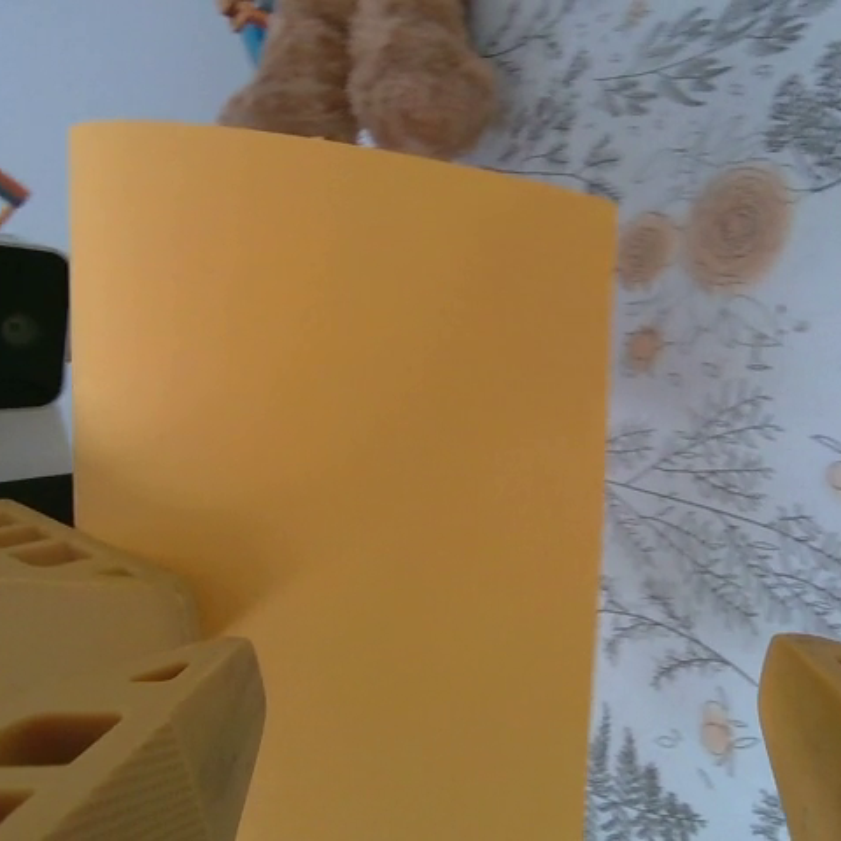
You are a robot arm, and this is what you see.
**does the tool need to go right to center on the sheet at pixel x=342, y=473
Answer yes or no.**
No.

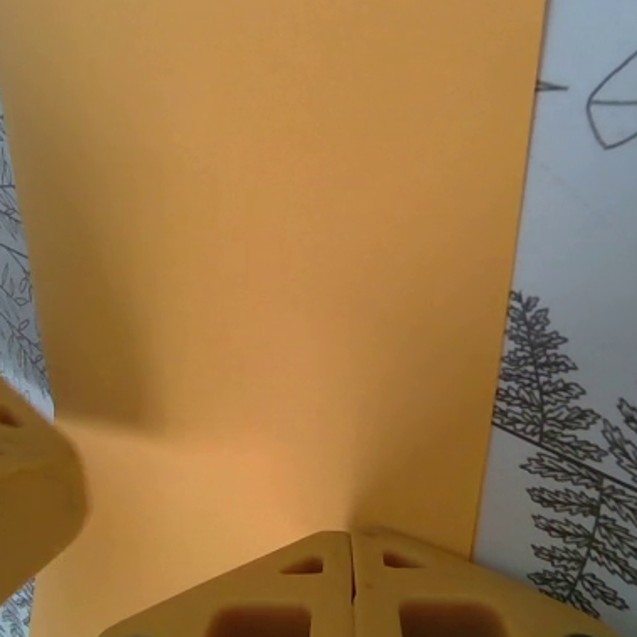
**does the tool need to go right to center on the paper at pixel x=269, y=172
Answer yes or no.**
No.

